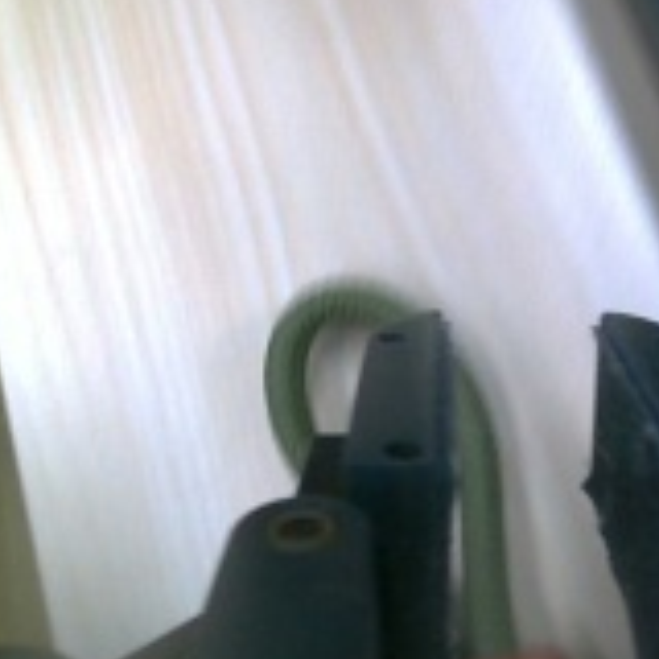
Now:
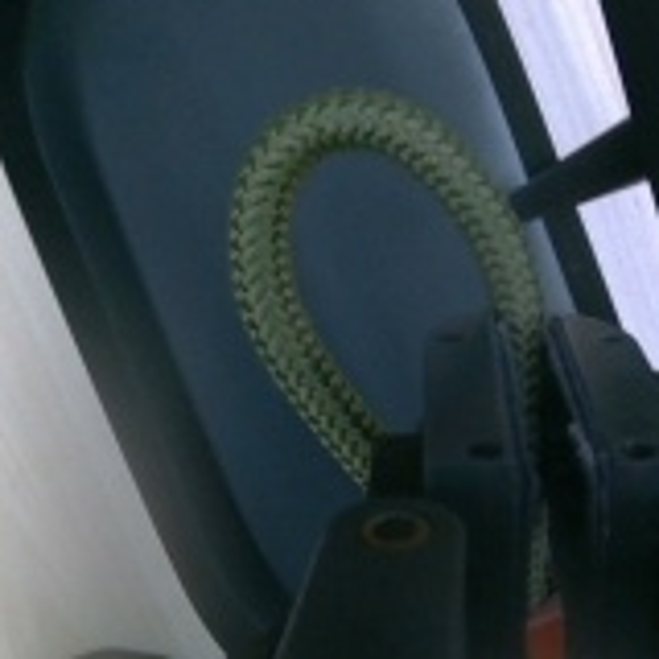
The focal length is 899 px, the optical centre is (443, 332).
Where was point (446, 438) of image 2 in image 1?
on the gripper
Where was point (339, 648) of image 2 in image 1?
on the gripper
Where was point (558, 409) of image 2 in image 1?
on the gripper
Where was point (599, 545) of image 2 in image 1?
on the gripper
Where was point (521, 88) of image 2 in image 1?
out of view
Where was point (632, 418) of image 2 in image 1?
on the gripper
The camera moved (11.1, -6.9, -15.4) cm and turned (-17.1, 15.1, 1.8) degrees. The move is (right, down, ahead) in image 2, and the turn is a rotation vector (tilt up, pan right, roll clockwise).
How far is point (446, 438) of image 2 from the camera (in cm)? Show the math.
Same point in image 1: it moves with the camera, so can't triangulate
Depth by eye ≈ 8.3 cm
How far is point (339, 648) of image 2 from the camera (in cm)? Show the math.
Same point in image 1: it moves with the camera, so can't triangulate
Depth by eye ≈ 5.8 cm
